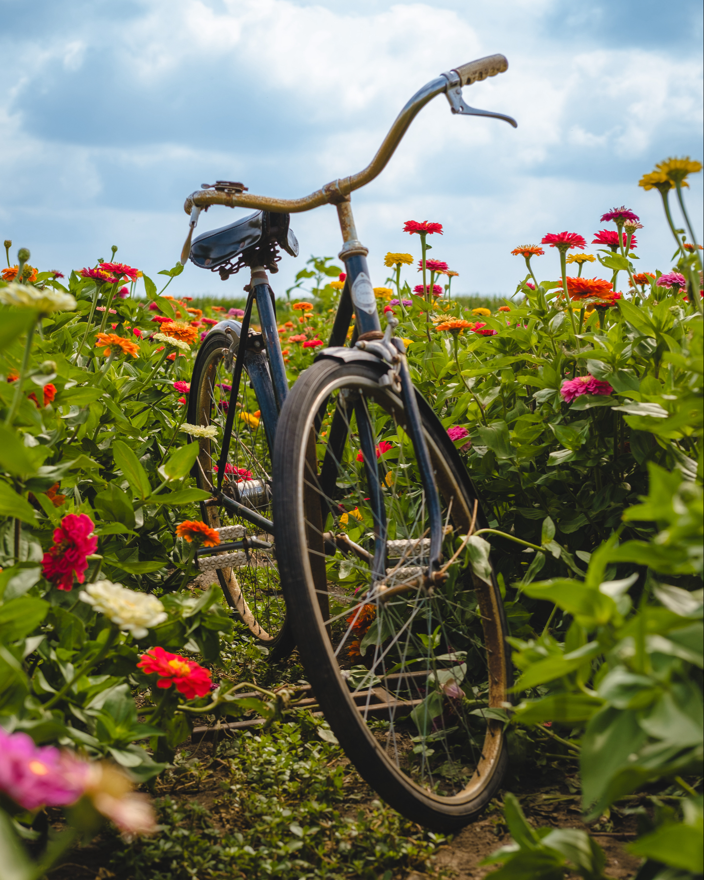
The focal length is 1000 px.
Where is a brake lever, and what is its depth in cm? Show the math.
Position in the image: (465, 107)
Opposite edges: (442, 75), (517, 127)
Apparent span = √((517 − 442)² + (127 − 75)²) = 91 px
Real span ≈ 12.2 cm
Distance = focal length × real span ÷ apparent span = 1000 × 12.2 ÷ 91 = 134.1 cm
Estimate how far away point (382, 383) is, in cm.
137.0
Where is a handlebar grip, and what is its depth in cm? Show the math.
Position in the image: (481, 69)
Opposite edges: (458, 76), (506, 61)
Apparent span = √((506 − 458)² + (76 − 61)²) = 50 px
Real span ≈ 6.9 cm
Distance = focal length × real span ÷ apparent span = 1000 × 6.9 ÷ 50 = 138.0 cm
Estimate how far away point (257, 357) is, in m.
1.784
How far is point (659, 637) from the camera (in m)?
0.962
